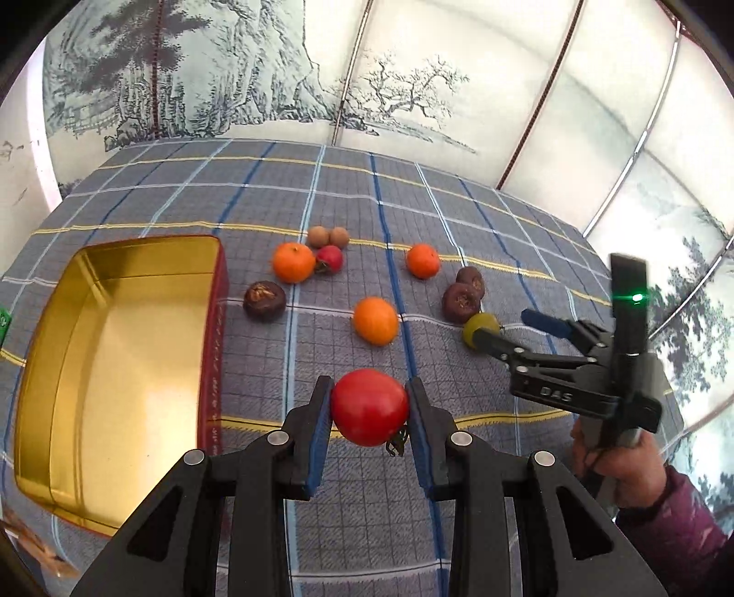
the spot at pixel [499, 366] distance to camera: 26 cm
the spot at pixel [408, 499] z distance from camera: 17 cm
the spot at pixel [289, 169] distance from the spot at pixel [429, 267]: 30 cm
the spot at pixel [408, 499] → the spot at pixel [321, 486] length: 6 cm
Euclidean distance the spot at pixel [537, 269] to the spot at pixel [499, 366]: 25 cm
